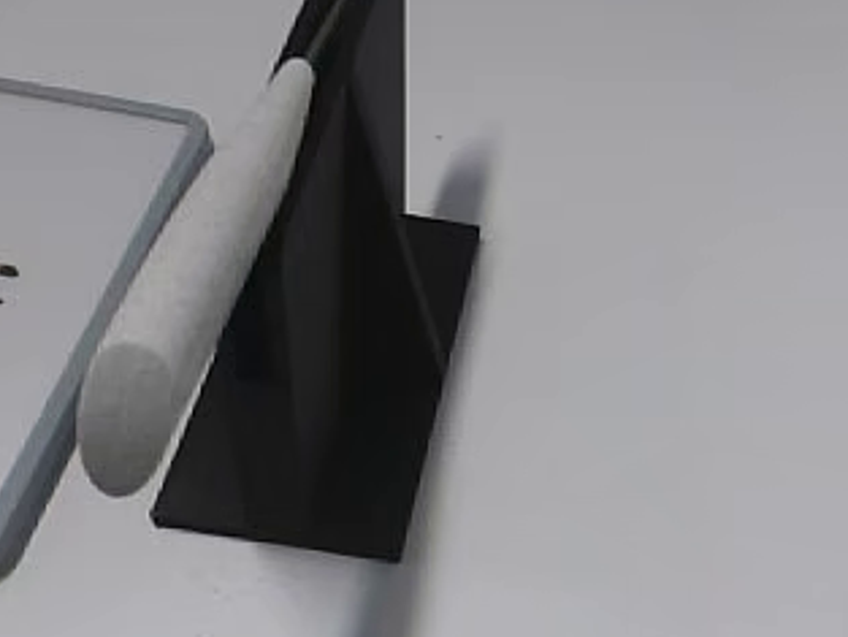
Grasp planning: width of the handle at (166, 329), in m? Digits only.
0.018

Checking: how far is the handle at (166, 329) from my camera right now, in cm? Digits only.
26.2

